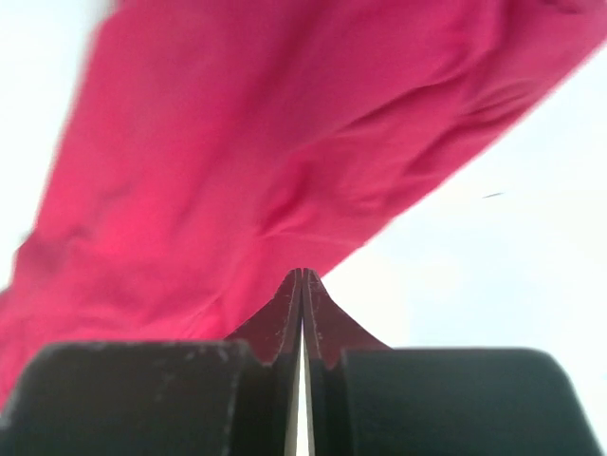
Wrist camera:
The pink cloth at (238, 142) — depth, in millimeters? 202
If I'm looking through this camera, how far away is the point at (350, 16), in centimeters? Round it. 16
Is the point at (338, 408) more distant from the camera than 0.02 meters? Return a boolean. True
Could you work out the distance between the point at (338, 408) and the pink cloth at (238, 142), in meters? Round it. 0.18
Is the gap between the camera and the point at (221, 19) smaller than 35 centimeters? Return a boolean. True
